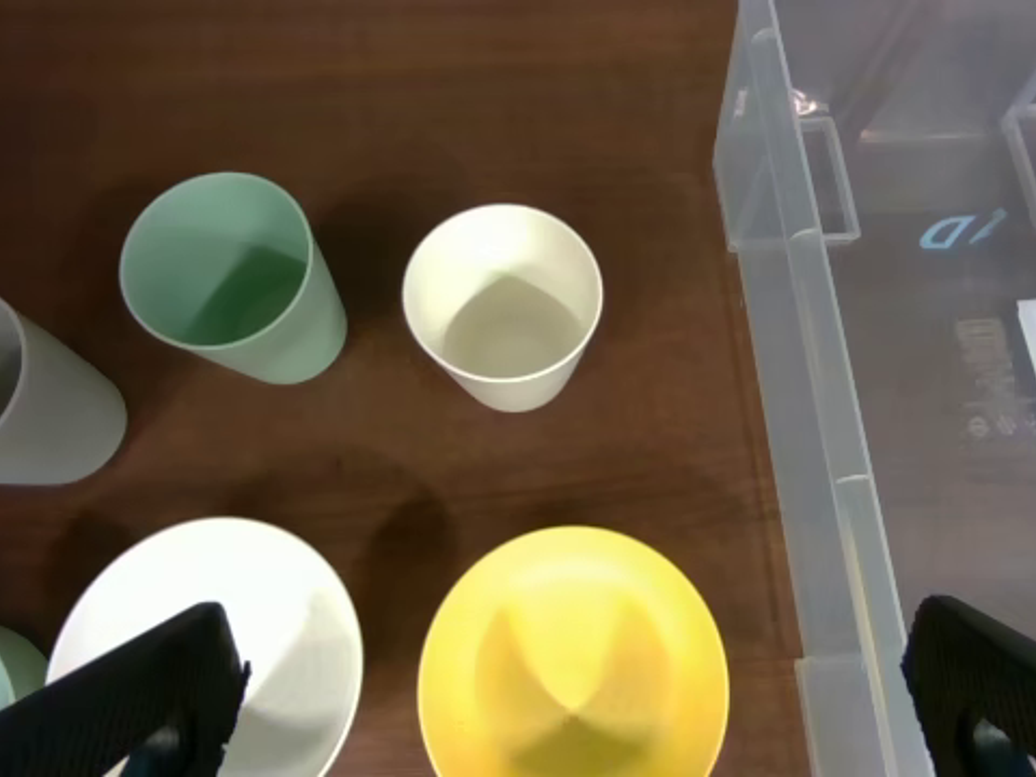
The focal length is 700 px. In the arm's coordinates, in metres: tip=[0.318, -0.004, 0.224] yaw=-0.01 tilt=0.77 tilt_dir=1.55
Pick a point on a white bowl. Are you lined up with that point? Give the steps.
White bowl: at (236, 562)
Going straight down, the gripper lands at: (573, 624)
Error right in the picture ≈ -0.142 m
Error up in the picture ≈ 0.024 m
Picture right, in the arm's axes = (cos(yaw), sin(yaw)) = (cos(-0.01), sin(-0.01)) = (1.000, -0.010)
Picture up, in the arm's axes = (-sin(yaw), cos(yaw)) = (0.010, 1.000)
Move = error right × picture right + error up × picture up = -0.142 × (1.000, -0.010) + 0.024 × (0.010, 1.000) = (-0.142, 0.025) m
Target = tip + move = (0.318, -0.004) + (-0.142, 0.025) = (0.176, 0.021) m
Distance to move = √((-0.142)² + 0.025²) = 0.144 m
Lined up (within 0.02 m)? 0.144 ≥ 0.02, so no
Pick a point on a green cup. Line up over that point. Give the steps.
Green cup: at (229, 294)
Going straight down, the gripper lands at: (573, 624)
Error right in the picture ≈ -0.168 m
Error up in the picture ≈ 0.150 m
Picture right, in the arm's axes = (cos(yaw), sin(yaw)) = (cos(-0.01), sin(-0.01)) = (1.000, -0.010)
Picture up, in the arm's axes = (-sin(yaw), cos(yaw)) = (0.010, 1.000)
Move = error right × picture right + error up × picture up = -0.168 × (1.000, -0.010) + 0.150 × (0.010, 1.000) = (-0.167, 0.152) m
Target = tip + move = (0.318, -0.004) + (-0.167, 0.152) = (0.151, 0.148) m
Distance to move = √((-0.167)² + 0.152²) = 0.226 m
Already lined up (within 0.02 m)? 0.226 ≥ 0.02, so no
